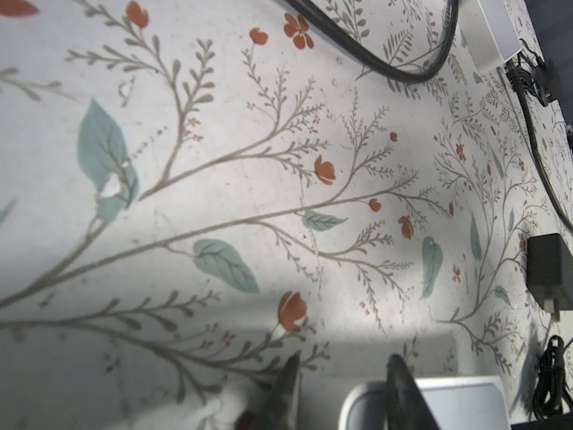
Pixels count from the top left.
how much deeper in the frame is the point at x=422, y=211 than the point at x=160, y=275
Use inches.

2.9

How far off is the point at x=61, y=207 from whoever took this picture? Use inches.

3.2

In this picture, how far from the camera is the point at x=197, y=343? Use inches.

3.6

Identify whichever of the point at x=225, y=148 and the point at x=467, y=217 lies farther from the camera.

point at x=467, y=217

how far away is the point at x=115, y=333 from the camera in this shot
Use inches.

3.3

